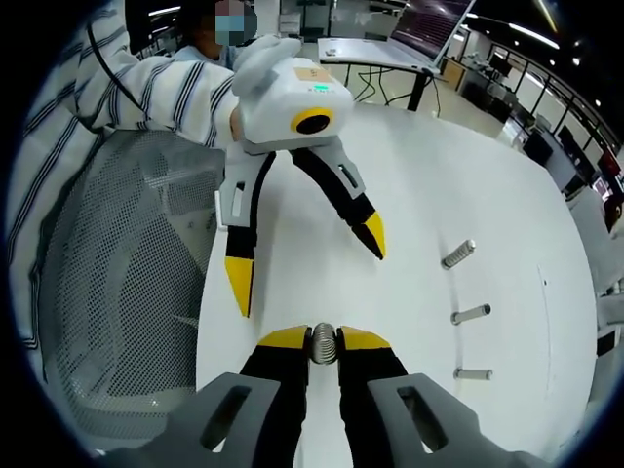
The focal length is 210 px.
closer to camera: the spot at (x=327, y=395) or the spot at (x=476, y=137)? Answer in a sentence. The spot at (x=327, y=395) is closest.
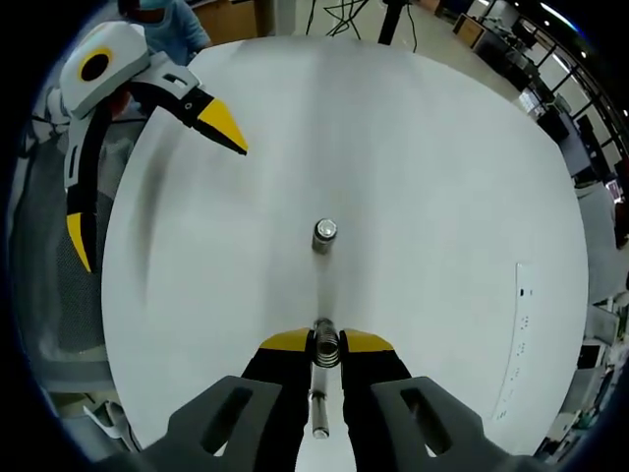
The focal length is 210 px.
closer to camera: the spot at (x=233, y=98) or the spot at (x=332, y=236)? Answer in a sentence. The spot at (x=332, y=236) is closest.
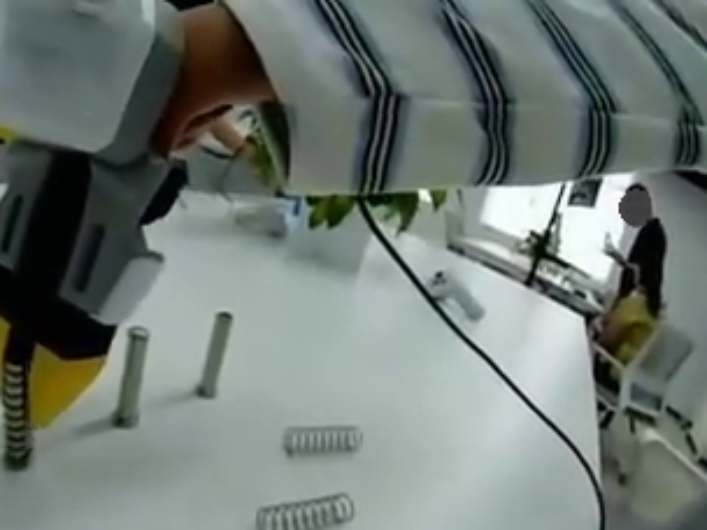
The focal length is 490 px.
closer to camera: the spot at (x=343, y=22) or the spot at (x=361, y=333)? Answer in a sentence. The spot at (x=343, y=22) is closest.
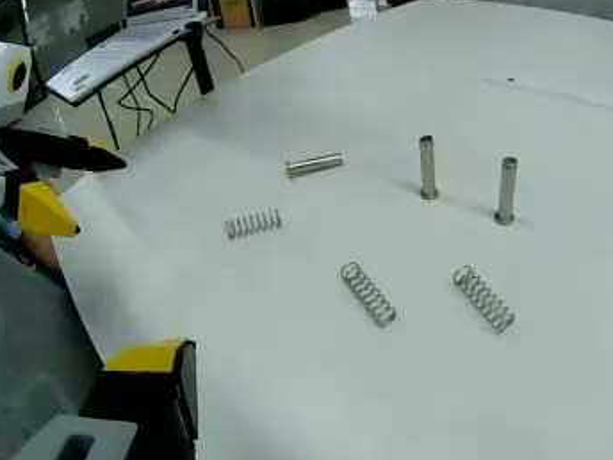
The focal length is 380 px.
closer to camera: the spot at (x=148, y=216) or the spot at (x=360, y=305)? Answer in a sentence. The spot at (x=360, y=305) is closest.
